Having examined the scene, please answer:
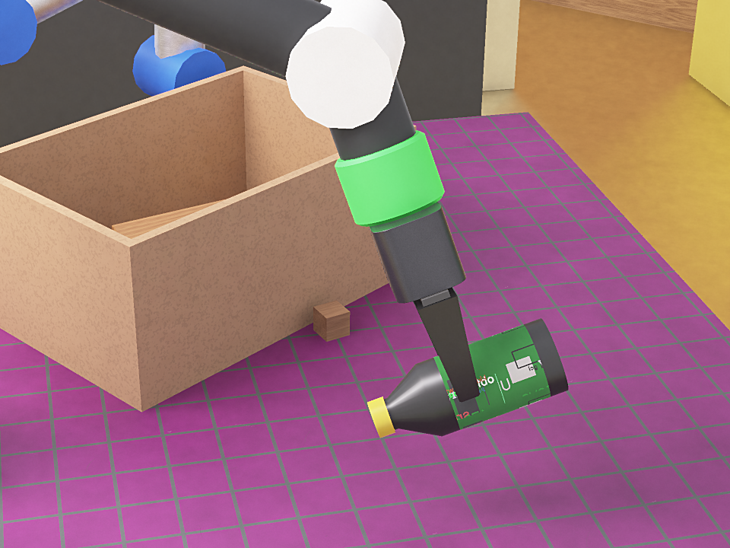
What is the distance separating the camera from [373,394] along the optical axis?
1.33 meters

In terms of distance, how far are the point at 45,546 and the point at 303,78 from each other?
0.43m

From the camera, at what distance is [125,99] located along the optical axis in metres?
2.06

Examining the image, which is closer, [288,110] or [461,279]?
[461,279]

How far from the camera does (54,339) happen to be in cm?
136.4

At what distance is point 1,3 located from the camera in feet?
4.75

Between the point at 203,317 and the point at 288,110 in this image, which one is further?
the point at 288,110

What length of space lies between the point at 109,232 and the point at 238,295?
0.517 ft

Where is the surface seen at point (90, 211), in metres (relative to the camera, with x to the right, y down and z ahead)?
(-0.291, -0.066, 1.509)

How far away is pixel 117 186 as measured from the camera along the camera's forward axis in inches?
60.03

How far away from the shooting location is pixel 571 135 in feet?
13.36

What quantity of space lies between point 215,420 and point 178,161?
0.40m

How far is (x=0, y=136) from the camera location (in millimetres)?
2044

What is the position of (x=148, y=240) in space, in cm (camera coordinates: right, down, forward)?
(-18.8, -2.9, 123.6)

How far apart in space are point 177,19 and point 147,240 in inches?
10.55

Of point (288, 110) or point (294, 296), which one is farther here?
point (288, 110)

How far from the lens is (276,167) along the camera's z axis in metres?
1.63
